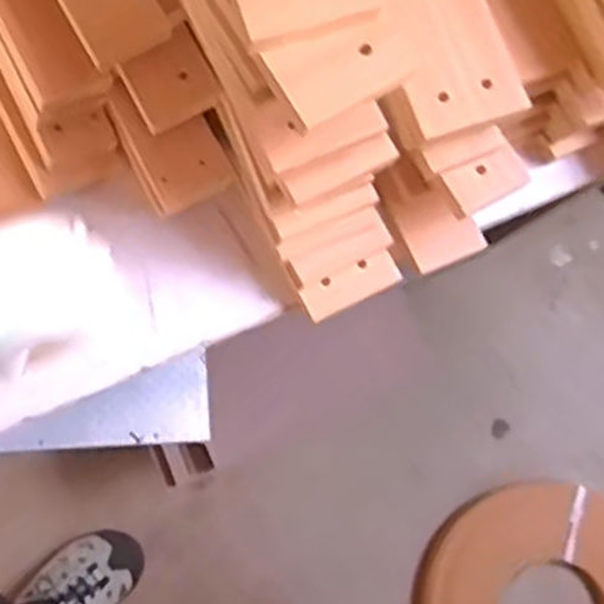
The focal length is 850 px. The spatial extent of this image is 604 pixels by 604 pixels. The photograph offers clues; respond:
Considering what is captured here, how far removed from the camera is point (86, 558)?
125.6cm

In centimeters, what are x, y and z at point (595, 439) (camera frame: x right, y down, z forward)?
(45.2, 21.3, 143.9)

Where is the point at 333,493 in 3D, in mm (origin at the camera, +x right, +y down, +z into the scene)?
(43, 301, 1388)

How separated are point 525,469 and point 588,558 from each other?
153 millimetres

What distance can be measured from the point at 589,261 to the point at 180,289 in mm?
1013

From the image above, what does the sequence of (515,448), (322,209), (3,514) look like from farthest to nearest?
(515,448) → (3,514) → (322,209)

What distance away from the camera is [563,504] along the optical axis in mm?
1415

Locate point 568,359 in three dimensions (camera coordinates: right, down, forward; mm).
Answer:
(419, 89, 1455)

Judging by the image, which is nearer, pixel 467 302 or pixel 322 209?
pixel 322 209

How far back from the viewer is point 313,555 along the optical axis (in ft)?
4.49

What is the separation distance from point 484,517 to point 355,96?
3.458 ft

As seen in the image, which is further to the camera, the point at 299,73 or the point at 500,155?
the point at 500,155

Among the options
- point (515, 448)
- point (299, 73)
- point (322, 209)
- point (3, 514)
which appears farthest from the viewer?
point (515, 448)

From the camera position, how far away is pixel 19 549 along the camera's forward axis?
1253 mm

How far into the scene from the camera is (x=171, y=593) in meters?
1.32

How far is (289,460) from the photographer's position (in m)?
1.38

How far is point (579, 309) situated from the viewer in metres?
1.48

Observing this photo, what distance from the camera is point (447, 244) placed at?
27.22 inches

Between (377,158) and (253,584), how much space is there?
0.95m

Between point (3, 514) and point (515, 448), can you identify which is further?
point (515, 448)

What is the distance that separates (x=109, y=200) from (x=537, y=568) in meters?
1.01

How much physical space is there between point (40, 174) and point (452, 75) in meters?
0.31

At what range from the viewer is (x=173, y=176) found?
631 mm
